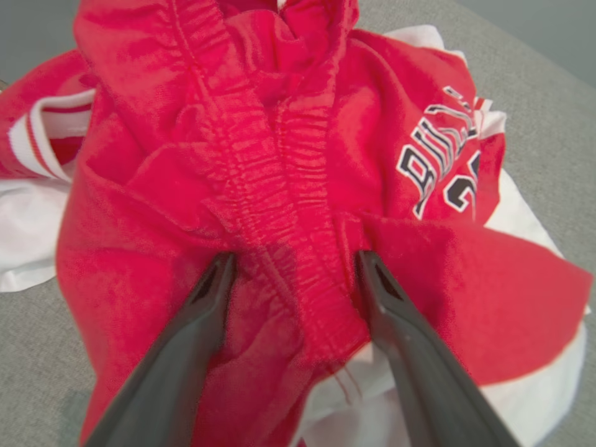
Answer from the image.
which of the spot at x=559, y=172 and the spot at x=46, y=397 does the camera see from farther away It would be the spot at x=559, y=172.
Depth to the spot at x=511, y=117, please. [centimeters] Round it. It's 21 cm away.
From where the camera sits, does the spot at x=544, y=175 lie nearer than the spot at x=192, y=317? Yes or no? No.
Give the depth of the spot at x=477, y=61 relative to the camera. [centimeters] Round it. Around 22 cm.
The spot at x=511, y=117 to the spot at x=46, y=397, how far in centimeters? Round it. About 31 cm apart.
the depth at the spot at x=579, y=194 in centimeters? Round it. Roughly 20 cm.
